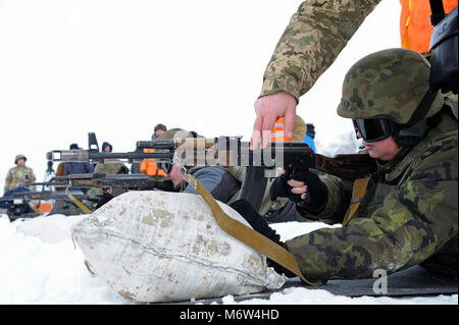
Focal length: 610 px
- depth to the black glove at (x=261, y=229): 65 in
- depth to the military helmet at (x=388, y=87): 60 in
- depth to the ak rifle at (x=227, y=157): 71 in
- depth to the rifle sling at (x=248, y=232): 60 in
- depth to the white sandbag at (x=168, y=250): 57 in
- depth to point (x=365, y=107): 61 in
